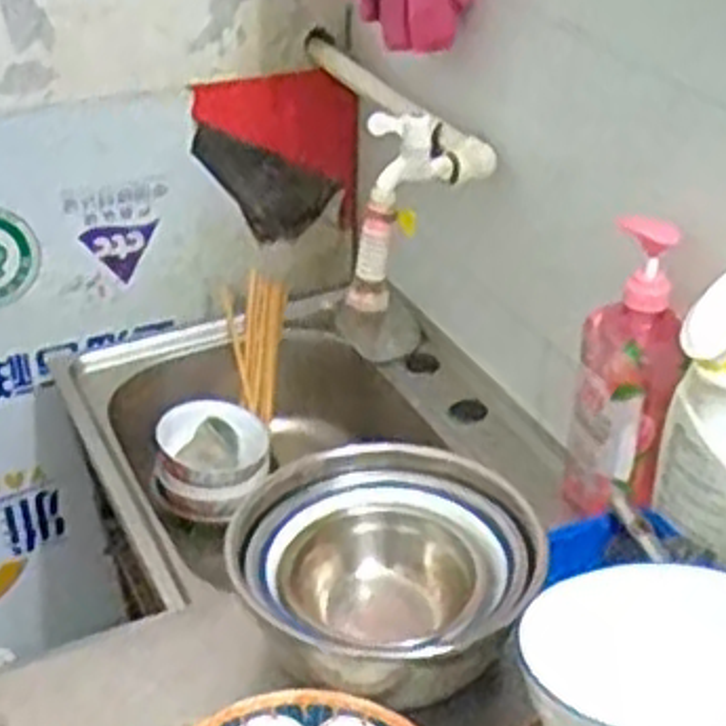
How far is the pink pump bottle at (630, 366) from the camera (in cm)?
94.7
